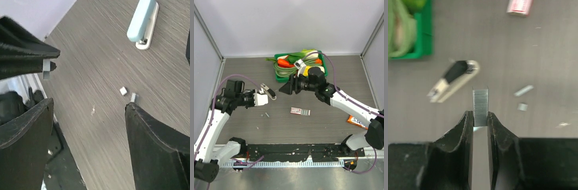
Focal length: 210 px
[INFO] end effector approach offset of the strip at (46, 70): 84 mm.
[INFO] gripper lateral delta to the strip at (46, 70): Left 51 mm.
